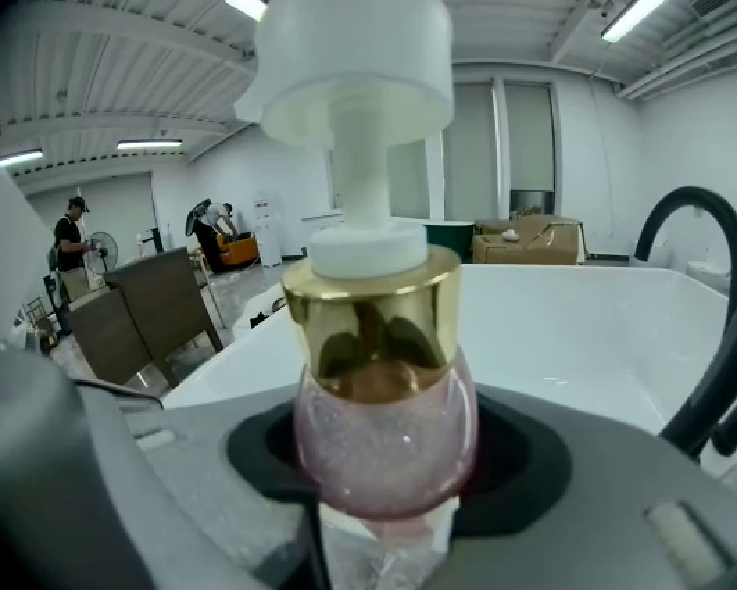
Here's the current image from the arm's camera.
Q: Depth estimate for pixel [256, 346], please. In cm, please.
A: 43.1 cm
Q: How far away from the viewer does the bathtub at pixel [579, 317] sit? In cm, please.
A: 53.7 cm
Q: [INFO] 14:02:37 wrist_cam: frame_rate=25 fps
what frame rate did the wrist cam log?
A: The log shows 25 fps.
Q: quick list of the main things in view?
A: pump bottle, white tub, black hose, cardboard boxes, fan, two people
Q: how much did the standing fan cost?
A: Can't tell the fan's price from a photo.
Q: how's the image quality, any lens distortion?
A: wide-angle distortion, a bit soft
